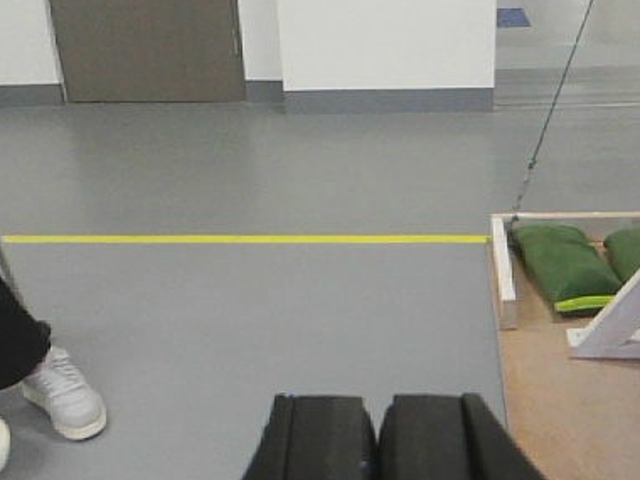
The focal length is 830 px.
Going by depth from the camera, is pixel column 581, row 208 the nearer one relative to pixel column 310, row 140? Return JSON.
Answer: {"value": true}
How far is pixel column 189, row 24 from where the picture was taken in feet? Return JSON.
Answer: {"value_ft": 13.2}
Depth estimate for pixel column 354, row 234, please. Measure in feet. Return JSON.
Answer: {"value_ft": 8.3}
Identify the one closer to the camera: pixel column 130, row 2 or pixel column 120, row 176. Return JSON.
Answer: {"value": "pixel column 120, row 176"}
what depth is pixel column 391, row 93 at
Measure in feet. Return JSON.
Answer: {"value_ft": 12.3}
